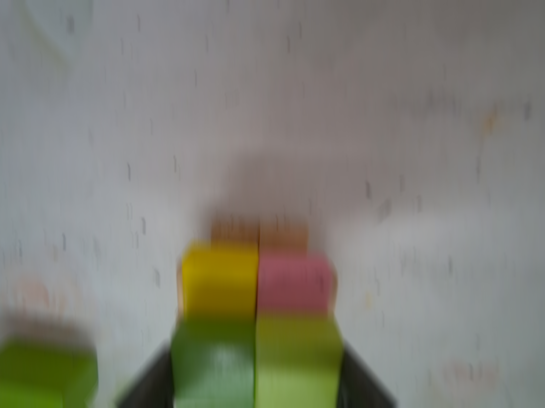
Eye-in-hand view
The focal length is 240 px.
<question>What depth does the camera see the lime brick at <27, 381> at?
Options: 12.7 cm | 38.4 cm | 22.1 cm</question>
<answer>12.7 cm</answer>
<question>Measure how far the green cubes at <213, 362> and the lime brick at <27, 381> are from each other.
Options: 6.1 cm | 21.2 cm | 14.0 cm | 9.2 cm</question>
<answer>14.0 cm</answer>
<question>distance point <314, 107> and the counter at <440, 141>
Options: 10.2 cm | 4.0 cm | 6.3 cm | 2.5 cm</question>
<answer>6.3 cm</answer>
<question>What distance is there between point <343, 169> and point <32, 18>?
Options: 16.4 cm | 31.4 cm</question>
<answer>16.4 cm</answer>
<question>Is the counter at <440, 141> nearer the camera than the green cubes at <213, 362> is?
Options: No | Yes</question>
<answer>No</answer>
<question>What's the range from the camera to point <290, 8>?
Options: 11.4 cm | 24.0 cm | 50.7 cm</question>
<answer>11.4 cm</answer>
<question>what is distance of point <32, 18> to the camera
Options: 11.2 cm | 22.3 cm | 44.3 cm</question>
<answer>11.2 cm</answer>
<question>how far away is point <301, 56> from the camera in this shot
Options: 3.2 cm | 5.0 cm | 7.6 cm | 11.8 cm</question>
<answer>11.8 cm</answer>
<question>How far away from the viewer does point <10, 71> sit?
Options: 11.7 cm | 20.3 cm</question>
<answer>11.7 cm</answer>
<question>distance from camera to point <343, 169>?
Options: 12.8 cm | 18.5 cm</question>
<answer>12.8 cm</answer>
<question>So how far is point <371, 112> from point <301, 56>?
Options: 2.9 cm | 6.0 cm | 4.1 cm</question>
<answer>4.1 cm</answer>
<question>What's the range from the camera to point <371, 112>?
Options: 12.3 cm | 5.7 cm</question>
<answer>12.3 cm</answer>
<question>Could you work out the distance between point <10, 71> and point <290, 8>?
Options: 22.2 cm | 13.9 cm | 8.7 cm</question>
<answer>13.9 cm</answer>
